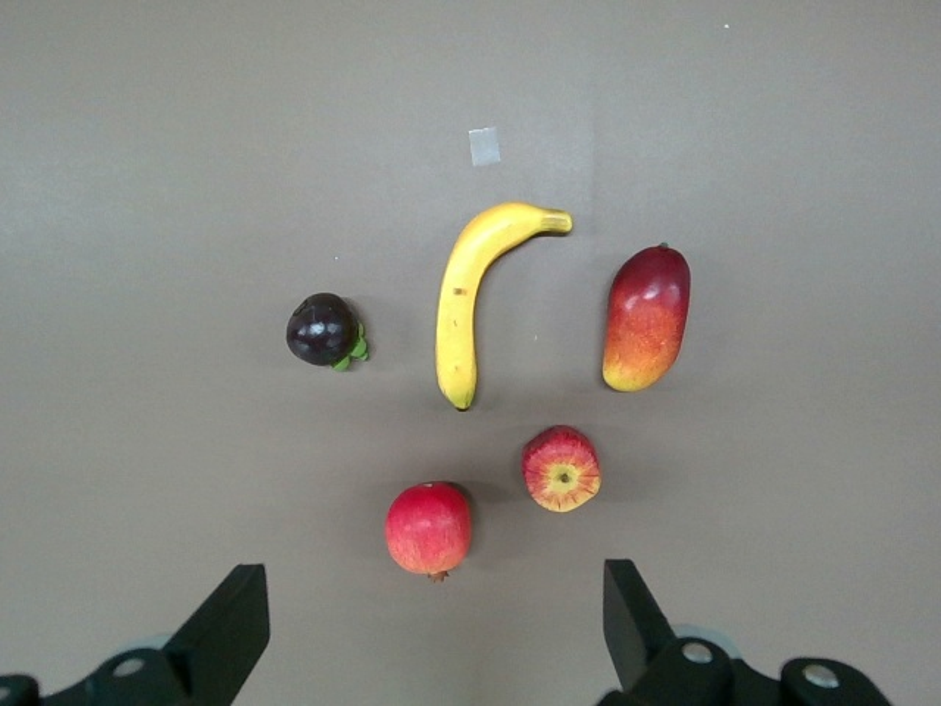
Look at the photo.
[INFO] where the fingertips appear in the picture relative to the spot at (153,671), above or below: above
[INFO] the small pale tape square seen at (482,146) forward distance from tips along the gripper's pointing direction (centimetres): 33.9
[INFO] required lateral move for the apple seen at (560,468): right
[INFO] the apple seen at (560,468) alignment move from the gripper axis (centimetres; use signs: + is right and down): (8.0, 5.3)
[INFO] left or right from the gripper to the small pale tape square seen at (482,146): right
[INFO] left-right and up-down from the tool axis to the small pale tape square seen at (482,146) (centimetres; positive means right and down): (1.6, -21.4)
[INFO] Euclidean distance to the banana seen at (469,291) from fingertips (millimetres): 327
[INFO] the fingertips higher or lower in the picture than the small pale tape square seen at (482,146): lower
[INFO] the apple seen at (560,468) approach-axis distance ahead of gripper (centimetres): 29.7
